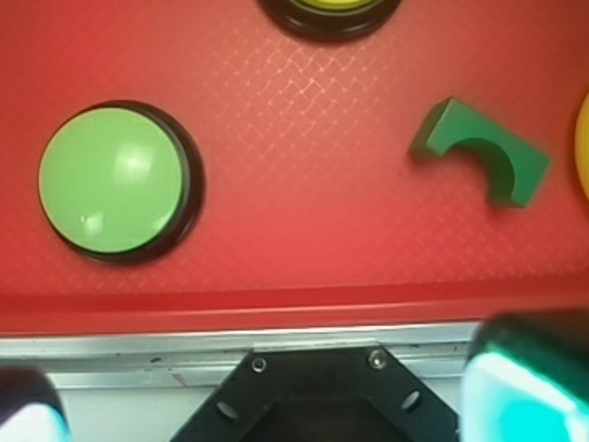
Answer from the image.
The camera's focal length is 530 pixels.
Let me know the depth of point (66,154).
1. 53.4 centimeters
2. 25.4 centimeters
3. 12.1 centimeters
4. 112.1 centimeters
2.
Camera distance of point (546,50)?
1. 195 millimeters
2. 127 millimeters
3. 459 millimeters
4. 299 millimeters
4.
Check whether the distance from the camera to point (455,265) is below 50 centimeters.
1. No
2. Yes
2.
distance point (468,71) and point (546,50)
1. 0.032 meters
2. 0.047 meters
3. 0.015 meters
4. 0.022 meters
2.
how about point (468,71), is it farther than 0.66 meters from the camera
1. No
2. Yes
1.
